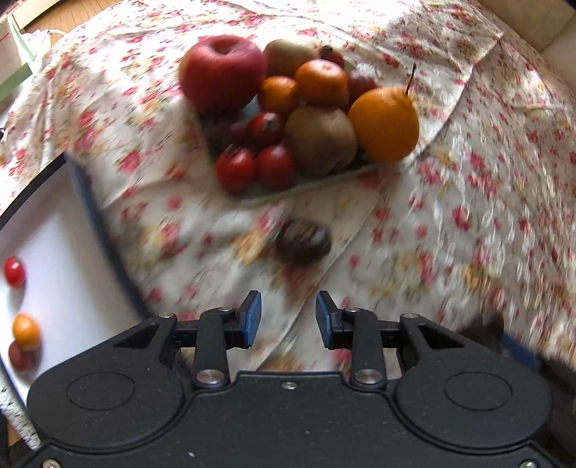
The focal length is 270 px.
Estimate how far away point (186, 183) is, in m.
0.203
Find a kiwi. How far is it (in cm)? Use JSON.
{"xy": [320, 140], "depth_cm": 19.2}
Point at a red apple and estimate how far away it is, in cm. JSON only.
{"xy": [223, 72], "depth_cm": 16.3}
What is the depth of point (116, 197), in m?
0.200
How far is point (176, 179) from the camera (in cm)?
20.0
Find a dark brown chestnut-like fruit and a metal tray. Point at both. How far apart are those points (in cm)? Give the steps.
Dark brown chestnut-like fruit: at (303, 241), depth ~ 18.6 cm
Metal tray: at (317, 181), depth ~ 21.9 cm
Gap in the image plane ~ 5.0 cm
Depth gap = 21.9 - 18.6 = 3.3 cm
Total distance = sqrt(gap in the image plane**2 + depth gap**2) = sqrt(5.0**2 + 3.3**2) = 6.0 cm
